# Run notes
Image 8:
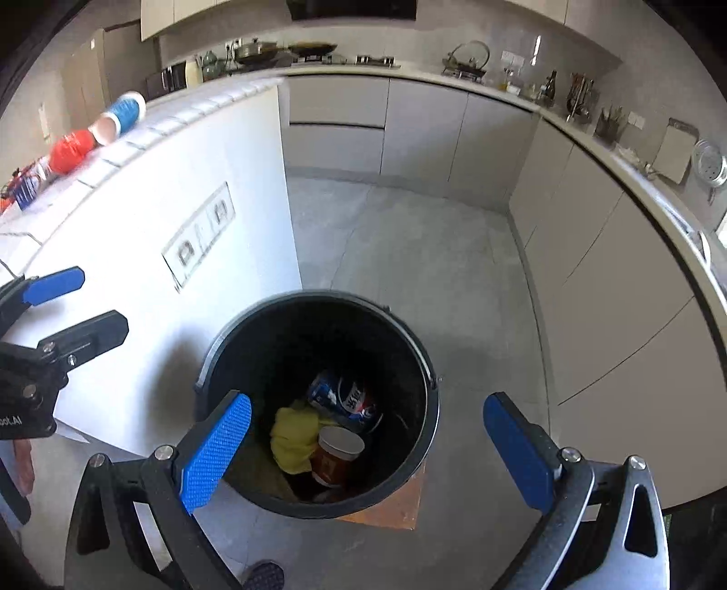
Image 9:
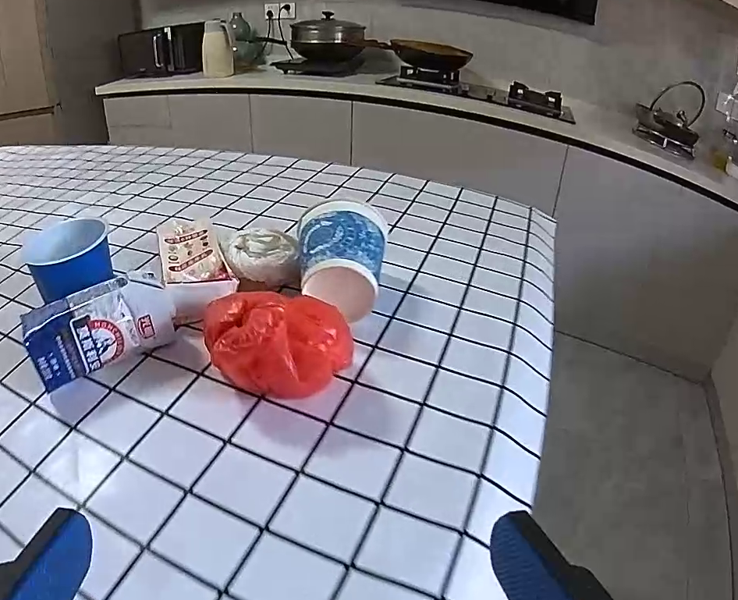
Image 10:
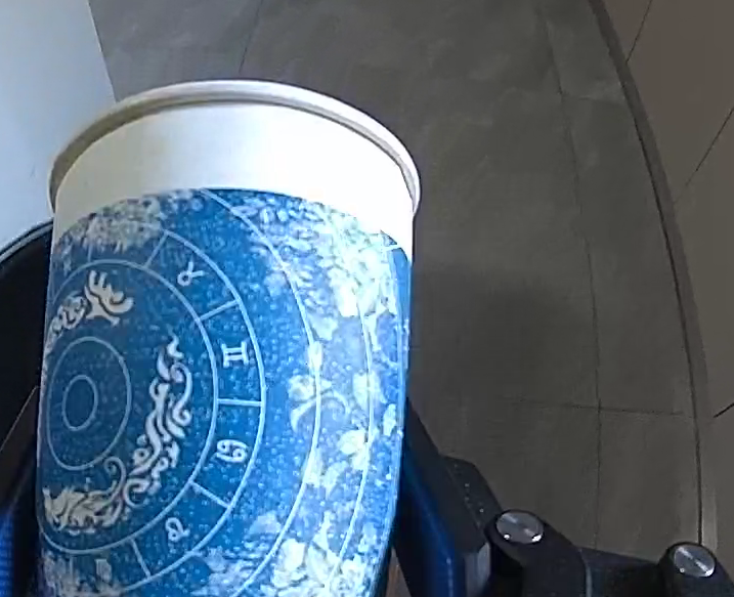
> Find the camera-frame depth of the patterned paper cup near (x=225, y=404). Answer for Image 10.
The patterned paper cup near (x=225, y=404) is at a depth of 7.5cm.
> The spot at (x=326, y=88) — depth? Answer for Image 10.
The depth of the spot at (x=326, y=88) is 128.4cm.
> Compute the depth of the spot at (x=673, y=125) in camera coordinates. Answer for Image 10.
The camera sees the spot at (x=673, y=125) at a depth of 111.3cm.
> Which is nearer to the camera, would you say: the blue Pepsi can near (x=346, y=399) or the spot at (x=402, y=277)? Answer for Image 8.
Looking at the blue Pepsi can near (x=346, y=399) and the spot at (x=402, y=277), the camera sits closer to the blue Pepsi can near (x=346, y=399).
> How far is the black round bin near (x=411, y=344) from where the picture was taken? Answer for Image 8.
The range from the camera to the black round bin near (x=411, y=344) is 27.7cm.
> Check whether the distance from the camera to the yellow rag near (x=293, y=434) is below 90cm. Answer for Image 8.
yep
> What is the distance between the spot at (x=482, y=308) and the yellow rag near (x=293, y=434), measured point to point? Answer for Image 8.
In the real scene, the spot at (x=482, y=308) and the yellow rag near (x=293, y=434) are separated by 98.6cm, point to point.
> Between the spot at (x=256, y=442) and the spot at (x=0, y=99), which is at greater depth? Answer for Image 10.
Measured from the camera, the farther of the spot at (x=256, y=442) and the spot at (x=0, y=99) is the spot at (x=0, y=99).
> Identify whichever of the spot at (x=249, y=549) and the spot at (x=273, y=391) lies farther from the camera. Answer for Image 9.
From the camera's viewpoint, the farther of the spot at (x=249, y=549) and the spot at (x=273, y=391) is the spot at (x=273, y=391).
